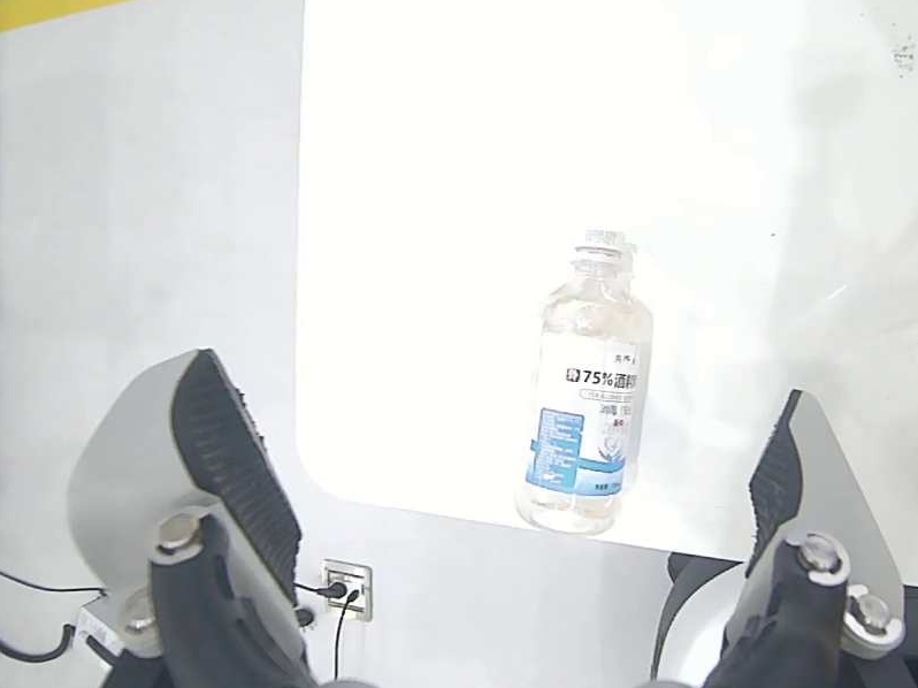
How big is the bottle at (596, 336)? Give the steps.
Physical size ≈ 17.9 cm
Opposite edges: (569, 531), (611, 231)
Size in pixels = √((611 − 569)² + (531 − 231)²) = 303 px
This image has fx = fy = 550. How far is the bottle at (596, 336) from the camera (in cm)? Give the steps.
Distance from the camera = focal length × physical size ÷ size in pixels = 550 × 17.9 ÷ 303 = 32.5 cm
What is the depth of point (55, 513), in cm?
134.1
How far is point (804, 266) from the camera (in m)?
0.331
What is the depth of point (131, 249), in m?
1.214
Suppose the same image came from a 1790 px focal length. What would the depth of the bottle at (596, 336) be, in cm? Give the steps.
Distance from the camera = focal length × physical size ÷ size in pixels = 1790 × 17.9 ÷ 303 = 105.7 cm
